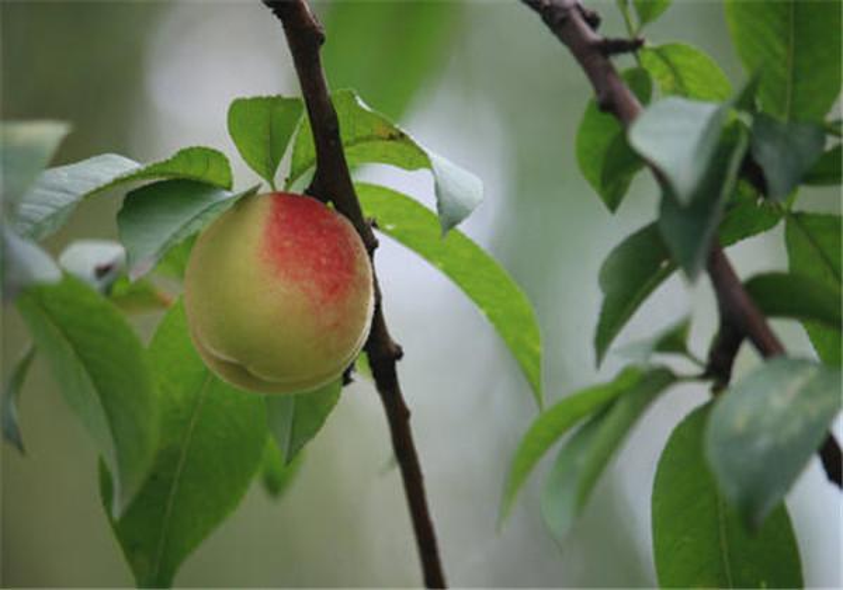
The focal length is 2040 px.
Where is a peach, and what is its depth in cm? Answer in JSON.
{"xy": [278, 294], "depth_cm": 60.4}
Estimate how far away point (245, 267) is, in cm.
60.2
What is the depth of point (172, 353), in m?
0.70
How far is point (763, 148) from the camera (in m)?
0.54
